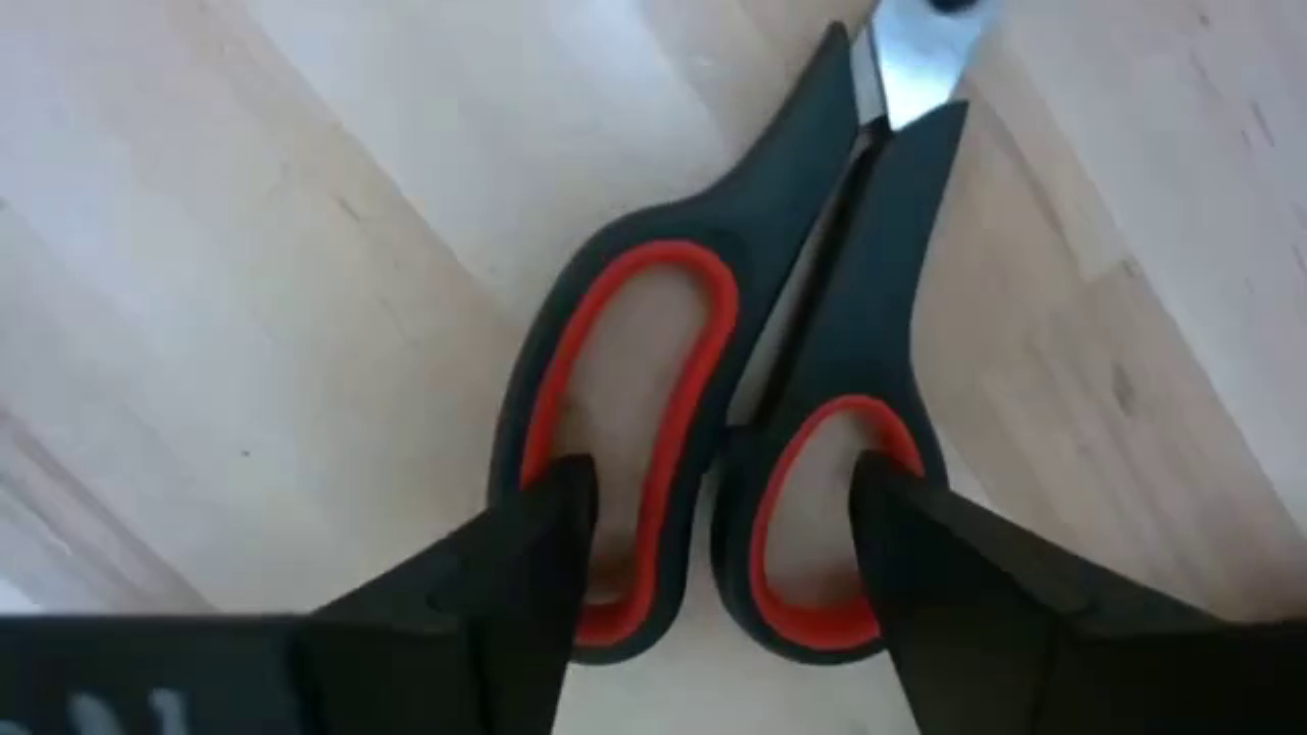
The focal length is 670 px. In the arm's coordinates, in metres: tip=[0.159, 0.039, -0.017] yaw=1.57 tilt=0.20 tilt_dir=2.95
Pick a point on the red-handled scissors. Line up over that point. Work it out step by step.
Red-handled scissors: at (715, 470)
Going straight down, the gripper lands at: (723, 484)
Gap right in the picture ≈ -0.002 m
Gap up in the picture ≈ 0.005 m
Picture right, in the arm's axes = (cos(yaw), sin(yaw)) = (cos(1.57), sin(1.57)) = (0.001, 1.000)
Picture up, in the arm's axes = (-sin(yaw), cos(yaw)) = (-1.000, 0.001)
Move = gap right · picture right + gap up · picture up = -0.002 · (0.001, 1.000) + 0.005 · (-1.000, 0.001) = (-0.005, -0.002) m
Goal = tip + move = (0.159, 0.039) + (-0.005, -0.002) = (0.154, 0.037) m
Distance to move = √((-0.005)² + (-0.002)²) = 0.005 m
Already lined up (within 0.02 m)? 0.005 < 0.02, so yes
